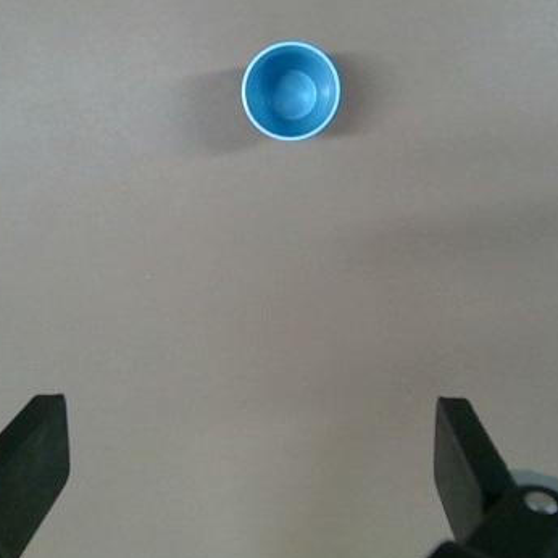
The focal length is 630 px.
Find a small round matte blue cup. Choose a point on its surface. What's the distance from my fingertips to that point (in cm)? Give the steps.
Where the fingertips would meet: pixel (251, 435), depth ≈ 16.4 cm
Small round matte blue cup: pixel (291, 83), depth ≈ 59.0 cm
Forward = object depth - fingertip depth = 59.0 - 16.4 = 42.6 cm
Right of the fingertips ≈ 1.1 cm
Down from the fingertips ≈ -17.1 cm
Straight-line distance = sqrt(forward^2 + right^2 + down^2) = sqrt(42.6^2 + 1.1^2 + (-17.1)^2) = 45.9 cm
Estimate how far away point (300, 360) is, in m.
0.635
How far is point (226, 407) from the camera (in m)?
0.641
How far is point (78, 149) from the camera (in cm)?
60.4
